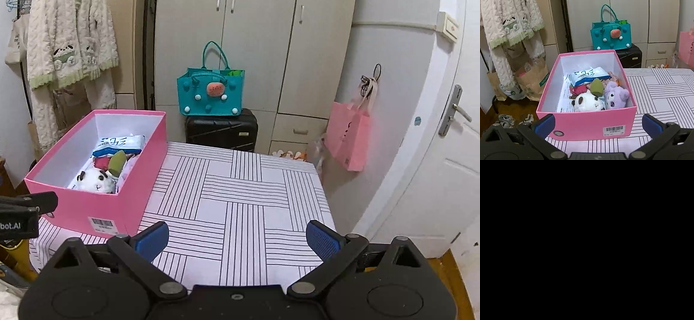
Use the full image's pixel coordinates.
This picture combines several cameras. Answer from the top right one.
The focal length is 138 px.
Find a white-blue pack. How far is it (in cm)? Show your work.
Position in the image: (589, 76)
Endpoints: (569, 80), (606, 72)
Apparent size = √((606 − 569)² + (80 − 72)²) = 38 px
True size ≈ 12.2 cm
Distance = focal length × true size ÷ apparent size = 138 × 12.2 ÷ 38 = 44.3 cm
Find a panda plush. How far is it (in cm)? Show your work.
Position in the image: (587, 102)
Endpoints: (571, 102), (600, 99)
Apparent size = √((600 − 571)² + (102 − 99)²) = 29 px
True size ≈ 7.7 cm
Distance = focal length × true size ÷ apparent size = 138 × 7.7 ÷ 29 = 36.6 cm
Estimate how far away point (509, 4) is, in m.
0.680
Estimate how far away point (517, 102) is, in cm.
141.8
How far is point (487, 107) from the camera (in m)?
1.150
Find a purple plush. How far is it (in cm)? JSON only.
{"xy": [615, 95], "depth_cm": 33.6}
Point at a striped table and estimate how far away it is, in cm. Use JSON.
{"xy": [678, 98], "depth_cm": 41.6}
